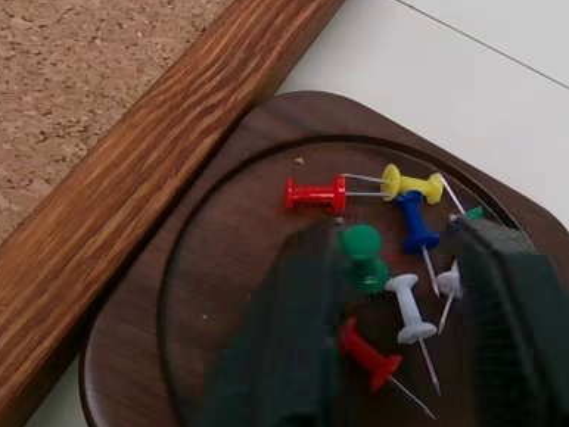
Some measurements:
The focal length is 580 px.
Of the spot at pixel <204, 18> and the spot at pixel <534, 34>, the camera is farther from the spot at pixel <534, 34>.
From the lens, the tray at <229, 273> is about 4.5 inches away.
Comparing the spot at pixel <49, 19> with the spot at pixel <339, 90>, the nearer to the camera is the spot at pixel <49, 19>.
